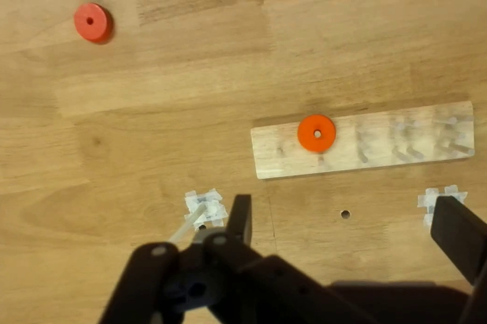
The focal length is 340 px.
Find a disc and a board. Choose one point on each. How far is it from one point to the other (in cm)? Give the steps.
Disc: at (325, 134), depth ~ 33.4 cm
Board: at (267, 159), depth ~ 35.2 cm
Gap in the image plane ~ 6.2 cm
Depth gap = 35.2 - 33.4 = 1.8 cm
Distance = sqrt(gap in the image plane**2 + depth gap**2) = sqrt(6.2**2 + 1.8**2) = 6.5 cm
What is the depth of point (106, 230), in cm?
39.6
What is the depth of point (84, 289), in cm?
41.2
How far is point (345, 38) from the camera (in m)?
0.335
